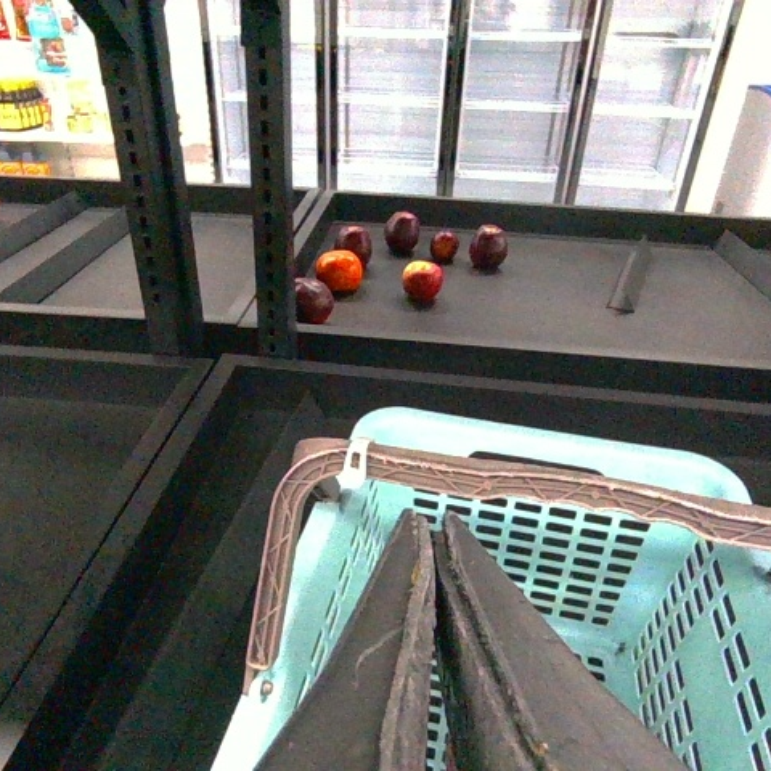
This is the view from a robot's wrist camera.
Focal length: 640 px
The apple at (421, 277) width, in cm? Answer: That'd be about 7.3 cm.
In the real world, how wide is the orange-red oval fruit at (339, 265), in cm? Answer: Something like 8.6 cm.
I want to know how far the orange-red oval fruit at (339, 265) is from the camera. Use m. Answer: Looks like 1.170 m.
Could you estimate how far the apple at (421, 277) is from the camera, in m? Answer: Somewhere near 1.162 m.
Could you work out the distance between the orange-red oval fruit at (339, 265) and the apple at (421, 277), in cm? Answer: Looks like 15.0 cm.
